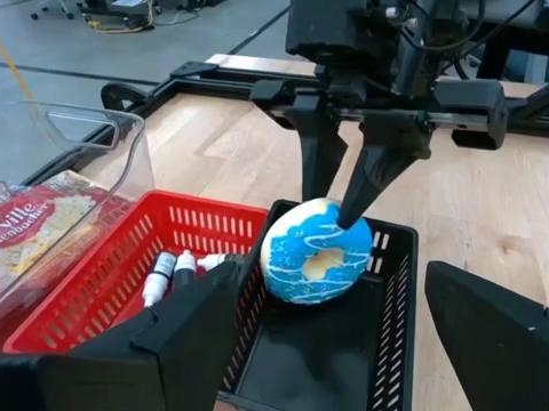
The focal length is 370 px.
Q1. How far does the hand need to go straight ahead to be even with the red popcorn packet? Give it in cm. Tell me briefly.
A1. It's 13.8 cm.

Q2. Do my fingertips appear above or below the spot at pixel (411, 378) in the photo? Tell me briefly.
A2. In the photo, the fingertips are above the spot at pixel (411, 378).

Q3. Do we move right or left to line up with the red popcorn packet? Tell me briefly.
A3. Left, I think.

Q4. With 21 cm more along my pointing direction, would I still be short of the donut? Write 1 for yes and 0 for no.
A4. 0

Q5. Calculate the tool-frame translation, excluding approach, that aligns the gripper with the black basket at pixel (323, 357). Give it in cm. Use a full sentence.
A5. Move the gripper 0.7 cm to the right and 12.7 cm down.

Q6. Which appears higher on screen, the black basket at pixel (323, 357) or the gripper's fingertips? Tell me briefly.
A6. The gripper's fingertips are higher in the 2D image.

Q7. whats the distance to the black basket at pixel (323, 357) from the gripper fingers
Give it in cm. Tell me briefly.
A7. It's 16.6 cm.

